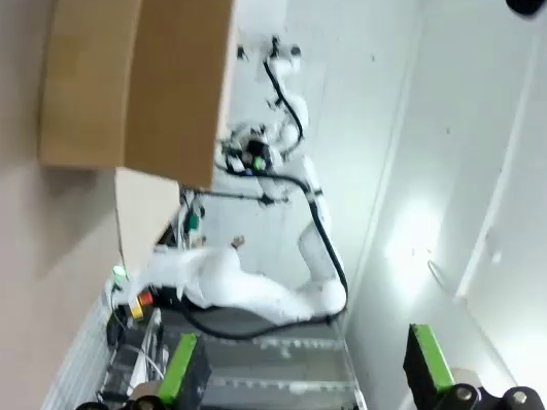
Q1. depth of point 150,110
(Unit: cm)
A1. roughly 34.6 cm

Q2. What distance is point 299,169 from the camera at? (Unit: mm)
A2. roughly 1159 mm

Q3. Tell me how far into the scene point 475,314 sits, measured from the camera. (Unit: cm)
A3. roughly 201.2 cm

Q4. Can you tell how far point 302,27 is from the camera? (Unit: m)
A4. roughly 3.006 m

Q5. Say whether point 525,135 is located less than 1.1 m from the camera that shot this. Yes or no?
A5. no

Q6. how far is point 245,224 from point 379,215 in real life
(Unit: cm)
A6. roughly 135.2 cm

